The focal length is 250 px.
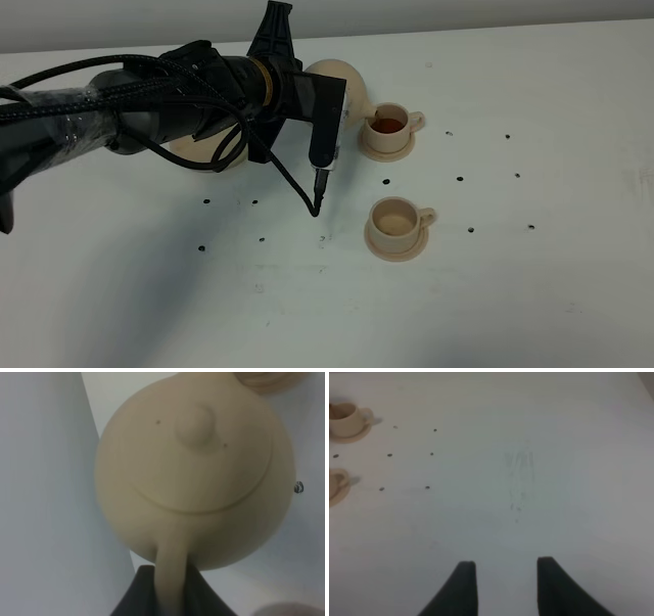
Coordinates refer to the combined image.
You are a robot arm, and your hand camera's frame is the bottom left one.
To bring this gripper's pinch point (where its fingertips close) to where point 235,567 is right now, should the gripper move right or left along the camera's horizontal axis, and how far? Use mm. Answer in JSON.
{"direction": "right", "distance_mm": 50}

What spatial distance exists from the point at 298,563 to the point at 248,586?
0.157 ft

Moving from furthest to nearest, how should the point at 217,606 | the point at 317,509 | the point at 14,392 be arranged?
the point at 14,392 → the point at 317,509 → the point at 217,606

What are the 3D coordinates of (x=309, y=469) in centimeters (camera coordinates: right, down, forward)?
(7.5, -0.7, 12.9)

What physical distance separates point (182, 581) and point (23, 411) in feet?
0.72

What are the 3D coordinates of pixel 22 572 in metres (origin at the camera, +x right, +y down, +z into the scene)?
(-0.135, 0.087, 0.246)

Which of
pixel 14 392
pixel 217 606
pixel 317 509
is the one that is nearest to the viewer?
pixel 217 606

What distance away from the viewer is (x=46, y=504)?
0.826 feet

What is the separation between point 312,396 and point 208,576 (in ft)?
0.52

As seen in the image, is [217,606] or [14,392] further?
[14,392]

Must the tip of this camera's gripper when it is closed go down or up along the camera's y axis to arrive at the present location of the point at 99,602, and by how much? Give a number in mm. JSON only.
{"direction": "down", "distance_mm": 104}

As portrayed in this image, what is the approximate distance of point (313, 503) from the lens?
132mm

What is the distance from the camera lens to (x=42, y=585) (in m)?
0.26

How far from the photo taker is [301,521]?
0.14m

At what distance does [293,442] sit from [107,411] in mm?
174

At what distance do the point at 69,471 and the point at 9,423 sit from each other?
2.73 inches

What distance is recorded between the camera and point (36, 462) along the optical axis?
241 mm

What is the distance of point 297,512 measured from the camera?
140 mm

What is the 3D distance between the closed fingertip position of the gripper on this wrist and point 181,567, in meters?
0.03

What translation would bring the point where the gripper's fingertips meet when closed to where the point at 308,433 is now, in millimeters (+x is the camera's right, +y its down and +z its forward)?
(66, -64, 7)

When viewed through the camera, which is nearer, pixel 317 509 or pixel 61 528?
pixel 317 509

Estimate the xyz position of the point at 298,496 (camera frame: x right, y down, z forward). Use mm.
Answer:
(74, 7, 137)

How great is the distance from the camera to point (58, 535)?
0.871 feet

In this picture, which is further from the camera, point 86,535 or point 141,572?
point 86,535

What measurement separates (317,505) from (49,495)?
0.23 metres

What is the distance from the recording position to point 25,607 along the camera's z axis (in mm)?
250

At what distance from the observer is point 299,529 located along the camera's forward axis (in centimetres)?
14.2
